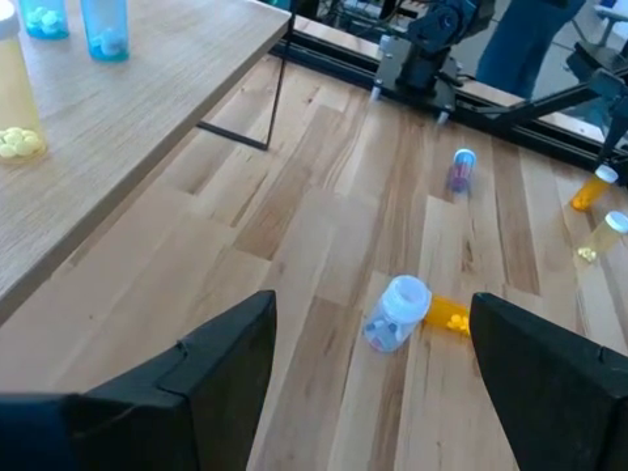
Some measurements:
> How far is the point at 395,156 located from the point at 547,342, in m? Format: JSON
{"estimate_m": 0.482}
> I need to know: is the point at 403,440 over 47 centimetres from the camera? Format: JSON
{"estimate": false}
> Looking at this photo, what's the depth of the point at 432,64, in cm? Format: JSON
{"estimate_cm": 60.0}
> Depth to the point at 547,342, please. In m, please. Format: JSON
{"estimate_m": 0.074}
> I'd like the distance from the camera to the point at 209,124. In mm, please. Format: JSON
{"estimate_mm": 495}
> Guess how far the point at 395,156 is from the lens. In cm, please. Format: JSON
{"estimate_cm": 53.6}
